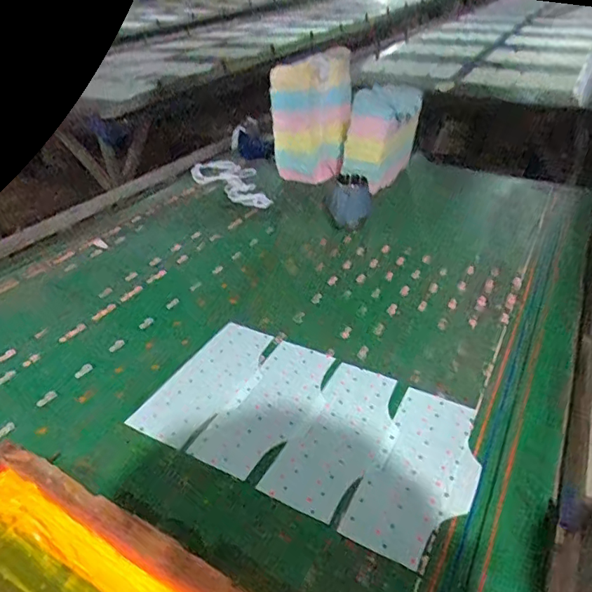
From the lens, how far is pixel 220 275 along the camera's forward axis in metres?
1.133

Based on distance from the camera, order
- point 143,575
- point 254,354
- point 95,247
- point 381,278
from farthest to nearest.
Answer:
point 95,247, point 381,278, point 254,354, point 143,575

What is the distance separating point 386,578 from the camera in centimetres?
56.7

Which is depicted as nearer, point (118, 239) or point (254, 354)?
point (254, 354)

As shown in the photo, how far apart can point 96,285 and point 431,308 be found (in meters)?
0.722

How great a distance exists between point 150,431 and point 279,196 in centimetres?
92.5

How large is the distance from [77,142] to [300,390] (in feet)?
6.437

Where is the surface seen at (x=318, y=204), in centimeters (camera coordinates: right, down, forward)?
(6.1, -24.5, 132.8)

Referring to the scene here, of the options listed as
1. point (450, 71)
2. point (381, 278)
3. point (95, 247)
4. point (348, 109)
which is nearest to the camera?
point (381, 278)

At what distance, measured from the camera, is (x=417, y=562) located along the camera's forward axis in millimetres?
582

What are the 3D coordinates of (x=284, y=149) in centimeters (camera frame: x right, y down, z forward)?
(-3.6, -46.0, 156.1)

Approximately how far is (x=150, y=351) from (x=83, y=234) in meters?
0.582

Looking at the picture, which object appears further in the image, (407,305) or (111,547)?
(407,305)

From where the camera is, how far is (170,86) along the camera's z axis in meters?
2.369

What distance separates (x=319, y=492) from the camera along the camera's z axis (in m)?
0.654

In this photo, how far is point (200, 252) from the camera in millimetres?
1223

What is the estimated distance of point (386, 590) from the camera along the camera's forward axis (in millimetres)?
556

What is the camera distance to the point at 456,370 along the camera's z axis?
0.852 meters

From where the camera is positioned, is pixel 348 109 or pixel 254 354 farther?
pixel 348 109

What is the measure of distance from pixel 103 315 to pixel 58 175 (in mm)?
1674

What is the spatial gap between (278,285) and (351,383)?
311 millimetres

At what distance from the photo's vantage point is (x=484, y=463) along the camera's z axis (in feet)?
2.289

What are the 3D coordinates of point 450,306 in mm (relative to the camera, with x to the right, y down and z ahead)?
(313, 22, 1005)
